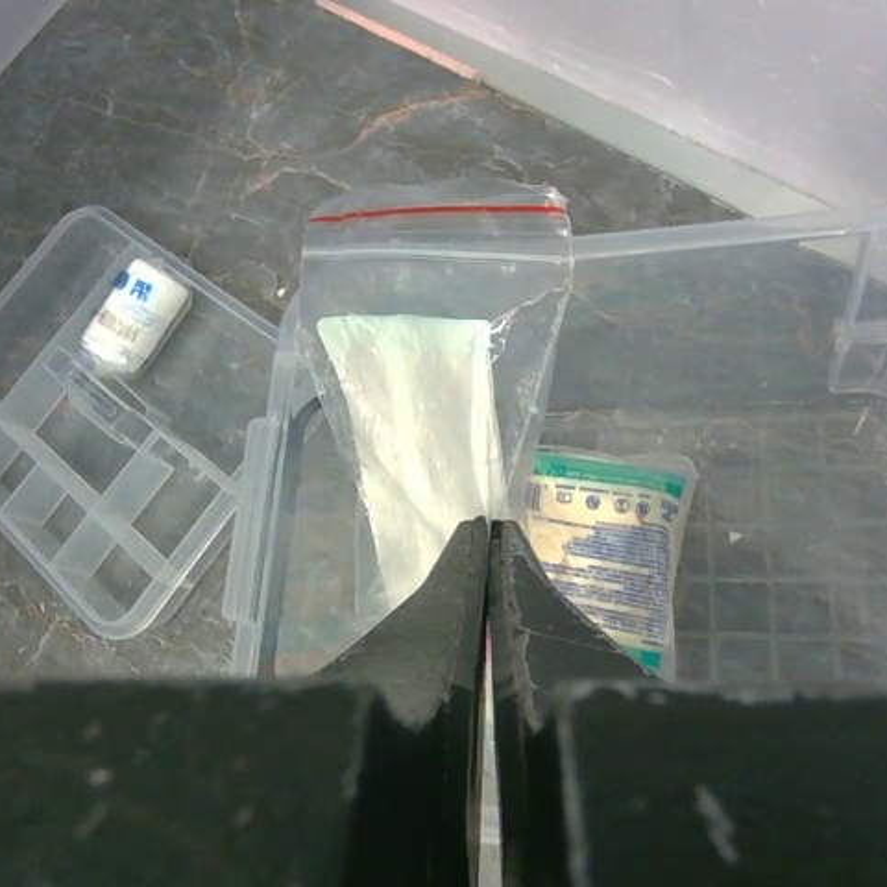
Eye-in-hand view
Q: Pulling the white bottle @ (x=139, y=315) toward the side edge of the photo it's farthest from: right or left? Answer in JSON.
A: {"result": "right"}
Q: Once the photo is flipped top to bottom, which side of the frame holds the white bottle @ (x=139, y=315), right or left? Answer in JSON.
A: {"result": "left"}
